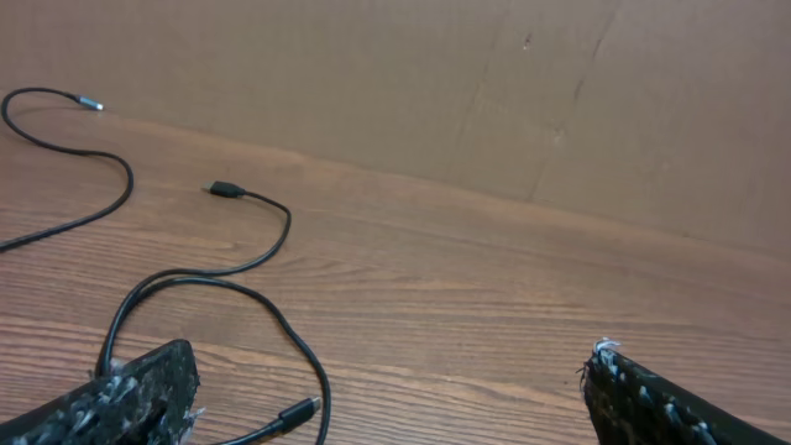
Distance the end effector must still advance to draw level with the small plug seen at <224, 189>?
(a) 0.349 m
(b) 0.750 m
(a)
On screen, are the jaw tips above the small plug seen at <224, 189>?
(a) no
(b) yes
(a)
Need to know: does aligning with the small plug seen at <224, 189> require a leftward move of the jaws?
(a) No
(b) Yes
(b)
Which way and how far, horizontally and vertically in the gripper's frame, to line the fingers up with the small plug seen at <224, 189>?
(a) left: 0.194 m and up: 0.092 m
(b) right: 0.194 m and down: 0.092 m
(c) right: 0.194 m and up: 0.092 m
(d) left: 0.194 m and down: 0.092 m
(d)
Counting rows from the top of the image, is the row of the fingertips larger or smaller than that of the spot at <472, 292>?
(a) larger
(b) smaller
(a)
